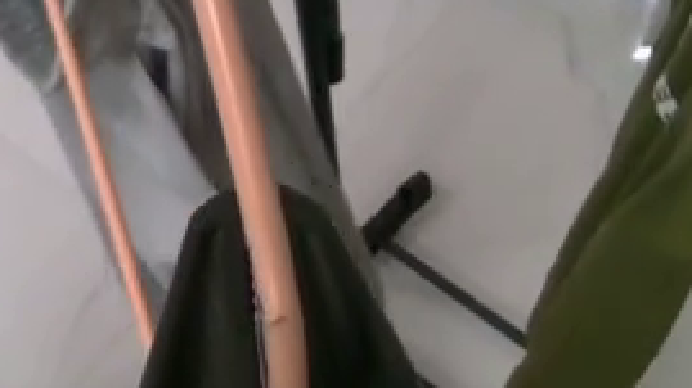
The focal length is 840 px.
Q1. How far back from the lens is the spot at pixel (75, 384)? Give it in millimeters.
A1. Depth: 1261 millimeters.

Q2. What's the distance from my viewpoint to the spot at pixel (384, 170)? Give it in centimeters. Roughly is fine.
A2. Estimated at 143 centimeters.

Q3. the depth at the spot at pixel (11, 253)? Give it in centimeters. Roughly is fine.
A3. Depth: 137 centimeters.

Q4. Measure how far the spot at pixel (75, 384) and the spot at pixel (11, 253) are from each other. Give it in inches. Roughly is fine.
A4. Close to 11 inches.

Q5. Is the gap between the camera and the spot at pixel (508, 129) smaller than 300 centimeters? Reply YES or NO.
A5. YES

